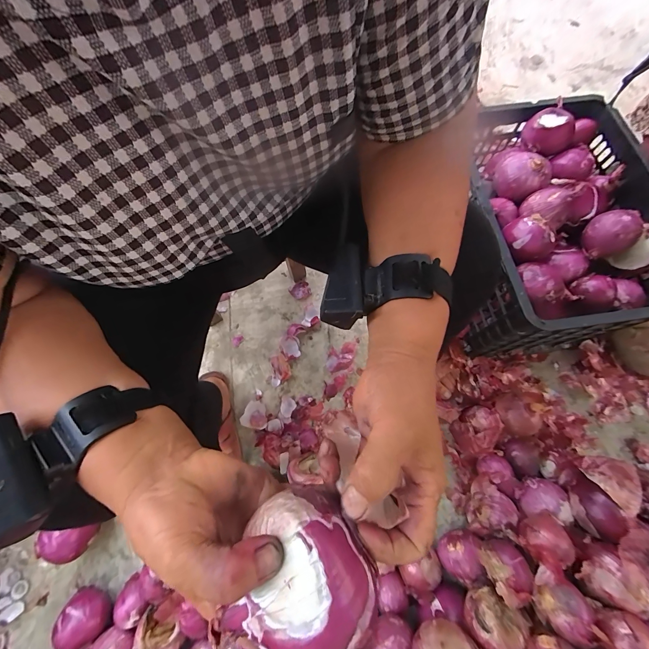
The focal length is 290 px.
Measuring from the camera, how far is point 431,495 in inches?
7.12

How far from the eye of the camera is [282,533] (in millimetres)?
164

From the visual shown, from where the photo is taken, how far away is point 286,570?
0.510 ft

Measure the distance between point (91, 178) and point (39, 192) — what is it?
0.088 feet

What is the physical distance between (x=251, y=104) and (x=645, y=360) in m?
0.944

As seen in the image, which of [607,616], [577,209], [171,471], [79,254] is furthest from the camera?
[577,209]

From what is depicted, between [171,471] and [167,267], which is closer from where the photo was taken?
[171,471]

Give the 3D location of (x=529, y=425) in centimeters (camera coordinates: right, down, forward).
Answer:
(42.6, 21.0, 60.8)

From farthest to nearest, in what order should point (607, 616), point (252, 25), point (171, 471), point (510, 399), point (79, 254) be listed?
point (510, 399) → point (607, 616) → point (79, 254) → point (171, 471) → point (252, 25)

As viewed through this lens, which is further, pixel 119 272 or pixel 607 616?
pixel 607 616

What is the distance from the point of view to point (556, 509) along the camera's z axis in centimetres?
53.2

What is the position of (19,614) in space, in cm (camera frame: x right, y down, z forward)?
(-59.7, 56.8, 57.6)

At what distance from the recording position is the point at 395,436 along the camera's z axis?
164mm

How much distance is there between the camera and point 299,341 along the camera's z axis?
2.457ft

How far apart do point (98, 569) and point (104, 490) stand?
65.9cm

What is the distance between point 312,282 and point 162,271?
569 mm

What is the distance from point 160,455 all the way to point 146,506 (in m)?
0.032

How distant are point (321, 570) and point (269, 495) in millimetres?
73

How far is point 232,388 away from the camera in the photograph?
71.4 cm

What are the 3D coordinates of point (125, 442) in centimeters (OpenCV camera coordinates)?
(-12.9, 7.7, 19.0)

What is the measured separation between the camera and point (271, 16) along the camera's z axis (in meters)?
0.152

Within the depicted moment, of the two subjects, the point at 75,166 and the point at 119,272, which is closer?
the point at 75,166

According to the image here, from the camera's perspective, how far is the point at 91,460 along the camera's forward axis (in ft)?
0.607
